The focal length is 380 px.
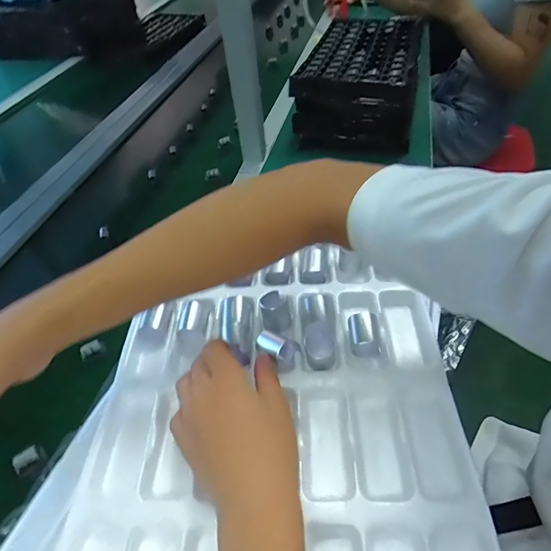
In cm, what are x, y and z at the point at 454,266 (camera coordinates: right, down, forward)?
(11.2, -0.6, 23.9)

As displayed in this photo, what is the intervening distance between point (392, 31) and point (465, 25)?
0.601ft

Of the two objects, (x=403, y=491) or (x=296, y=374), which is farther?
(x=296, y=374)

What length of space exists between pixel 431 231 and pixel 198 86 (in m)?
1.18

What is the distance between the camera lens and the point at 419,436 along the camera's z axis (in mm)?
330

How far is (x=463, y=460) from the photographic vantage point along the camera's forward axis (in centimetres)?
30.5

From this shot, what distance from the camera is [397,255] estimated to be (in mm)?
262

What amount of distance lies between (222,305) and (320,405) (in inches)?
6.01

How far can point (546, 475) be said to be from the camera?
0.27 m

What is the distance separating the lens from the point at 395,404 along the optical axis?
1.141 feet

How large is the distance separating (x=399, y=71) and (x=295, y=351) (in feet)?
1.82

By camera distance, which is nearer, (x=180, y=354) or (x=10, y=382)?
(x=10, y=382)

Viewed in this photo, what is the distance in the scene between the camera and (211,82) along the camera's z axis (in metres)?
1.18

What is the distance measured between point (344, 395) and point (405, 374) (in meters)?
0.06

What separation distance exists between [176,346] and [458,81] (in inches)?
39.97

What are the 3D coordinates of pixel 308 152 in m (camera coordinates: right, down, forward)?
(0.061, -0.230, 0.714)

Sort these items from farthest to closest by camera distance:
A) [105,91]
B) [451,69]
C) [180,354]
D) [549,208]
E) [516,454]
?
[105,91] > [451,69] > [516,454] > [180,354] > [549,208]

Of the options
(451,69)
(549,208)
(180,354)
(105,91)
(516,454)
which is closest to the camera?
(549,208)

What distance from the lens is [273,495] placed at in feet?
0.83

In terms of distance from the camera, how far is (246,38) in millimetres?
574

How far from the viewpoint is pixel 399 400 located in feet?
1.14

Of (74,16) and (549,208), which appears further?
(74,16)

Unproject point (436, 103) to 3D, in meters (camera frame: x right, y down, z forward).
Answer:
(0.431, -0.461, 1.026)
